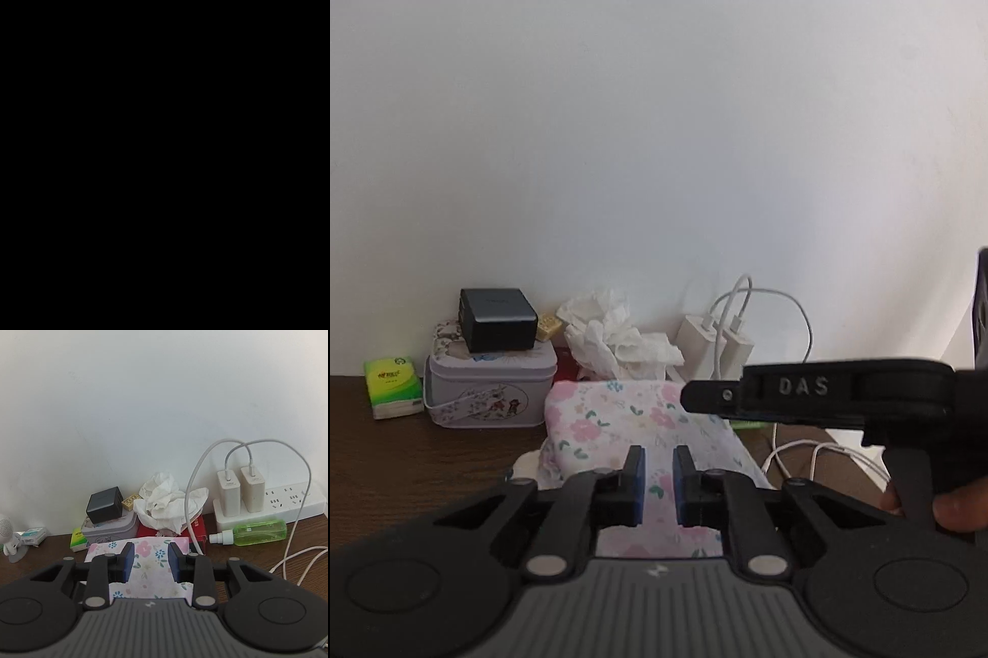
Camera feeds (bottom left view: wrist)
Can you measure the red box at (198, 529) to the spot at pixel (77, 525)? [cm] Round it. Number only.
28
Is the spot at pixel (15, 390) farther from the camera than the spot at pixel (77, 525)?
no
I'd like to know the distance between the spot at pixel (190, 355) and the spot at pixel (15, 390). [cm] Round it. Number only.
32
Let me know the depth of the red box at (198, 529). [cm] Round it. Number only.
28
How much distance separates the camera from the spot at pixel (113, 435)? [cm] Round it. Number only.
29
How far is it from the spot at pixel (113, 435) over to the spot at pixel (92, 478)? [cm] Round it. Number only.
10
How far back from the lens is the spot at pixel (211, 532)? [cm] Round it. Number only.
31
